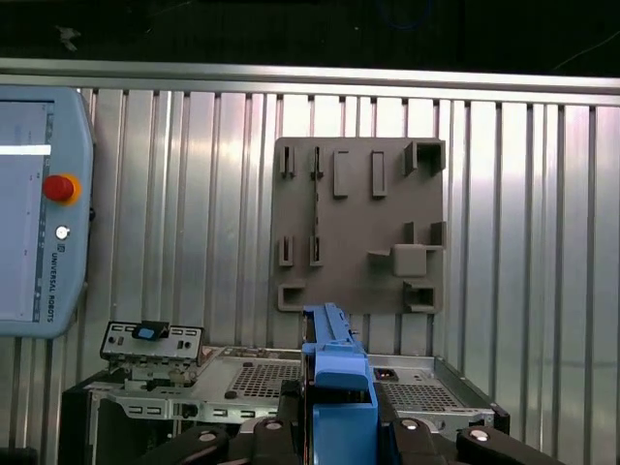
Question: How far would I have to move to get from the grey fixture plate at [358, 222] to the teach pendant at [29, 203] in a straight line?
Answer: 0.391 metres

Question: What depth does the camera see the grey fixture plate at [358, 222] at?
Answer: 0.469 metres

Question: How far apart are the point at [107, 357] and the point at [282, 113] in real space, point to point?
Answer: 0.336 metres

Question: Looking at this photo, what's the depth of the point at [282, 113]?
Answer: 0.485 metres

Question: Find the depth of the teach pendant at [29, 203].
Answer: 0.446 metres

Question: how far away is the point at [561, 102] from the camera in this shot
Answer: 0.479 metres

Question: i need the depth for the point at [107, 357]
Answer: 0.349 metres

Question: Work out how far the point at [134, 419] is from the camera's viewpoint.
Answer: 0.410 metres

